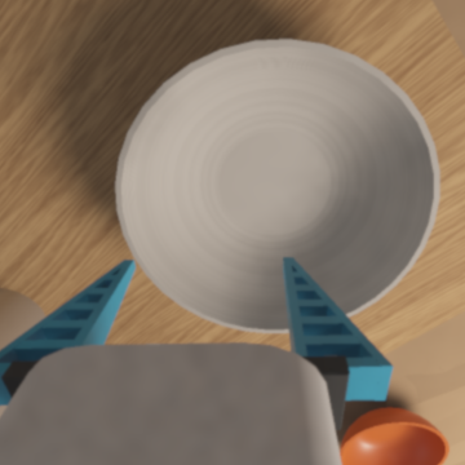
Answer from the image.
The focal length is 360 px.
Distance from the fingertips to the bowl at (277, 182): 95mm.
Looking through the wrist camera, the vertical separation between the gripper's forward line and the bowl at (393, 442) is 279mm down.
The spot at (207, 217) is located 91mm from the end effector's fingertips.
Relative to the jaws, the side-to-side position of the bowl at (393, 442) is 156mm right.
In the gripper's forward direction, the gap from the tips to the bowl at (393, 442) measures 84mm.
